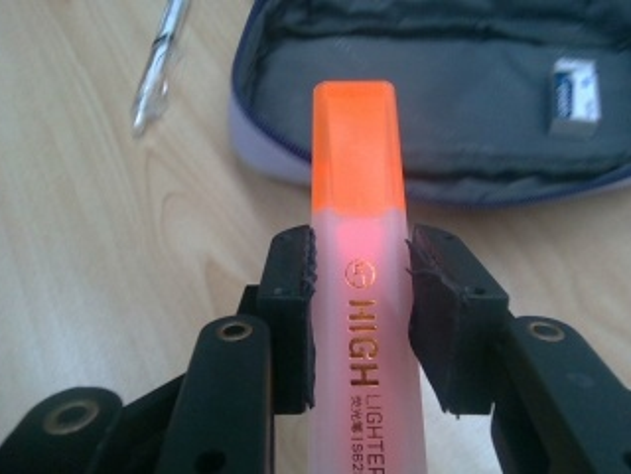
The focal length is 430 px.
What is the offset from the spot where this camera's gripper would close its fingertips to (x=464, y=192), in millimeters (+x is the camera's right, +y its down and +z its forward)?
(50, -25, 63)

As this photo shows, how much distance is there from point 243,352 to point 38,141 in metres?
0.217

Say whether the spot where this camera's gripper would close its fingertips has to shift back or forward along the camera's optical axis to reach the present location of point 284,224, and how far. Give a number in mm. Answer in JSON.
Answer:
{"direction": "forward", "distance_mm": 85}

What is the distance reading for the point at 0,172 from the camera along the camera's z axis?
0.216 meters

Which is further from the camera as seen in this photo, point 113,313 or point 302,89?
point 302,89

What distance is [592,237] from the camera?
0.614 ft

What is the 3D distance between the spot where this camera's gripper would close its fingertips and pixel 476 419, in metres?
0.089

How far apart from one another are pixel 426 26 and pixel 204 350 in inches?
9.00

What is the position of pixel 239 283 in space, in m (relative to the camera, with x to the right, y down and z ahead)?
(-0.033, 0.020, 0.186)

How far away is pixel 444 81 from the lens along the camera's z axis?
0.217 meters

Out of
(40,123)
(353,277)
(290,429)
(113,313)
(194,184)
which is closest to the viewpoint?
(353,277)

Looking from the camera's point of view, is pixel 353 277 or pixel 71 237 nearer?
pixel 353 277

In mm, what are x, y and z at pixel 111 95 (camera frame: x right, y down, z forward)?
(-111, -77, 235)

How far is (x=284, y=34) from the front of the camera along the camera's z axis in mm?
236

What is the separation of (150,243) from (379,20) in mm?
171

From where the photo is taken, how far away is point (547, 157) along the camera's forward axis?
19.1 centimetres

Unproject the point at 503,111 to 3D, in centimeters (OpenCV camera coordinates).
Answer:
(9.1, -6.1, 20.5)

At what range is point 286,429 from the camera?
0.160 metres

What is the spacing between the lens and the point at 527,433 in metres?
0.061

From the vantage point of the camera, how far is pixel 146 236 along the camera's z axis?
7.78 inches

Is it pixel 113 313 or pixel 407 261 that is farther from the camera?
pixel 113 313

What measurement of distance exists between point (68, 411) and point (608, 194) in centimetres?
22.3

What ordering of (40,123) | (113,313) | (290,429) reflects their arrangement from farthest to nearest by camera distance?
1. (40,123)
2. (113,313)
3. (290,429)

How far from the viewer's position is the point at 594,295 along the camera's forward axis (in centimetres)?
17.6

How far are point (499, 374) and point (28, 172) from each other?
23.3 centimetres

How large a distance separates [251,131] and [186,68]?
0.096m

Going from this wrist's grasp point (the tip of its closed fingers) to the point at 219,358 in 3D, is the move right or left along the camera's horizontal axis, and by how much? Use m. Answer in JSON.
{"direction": "left", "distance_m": 0.026}
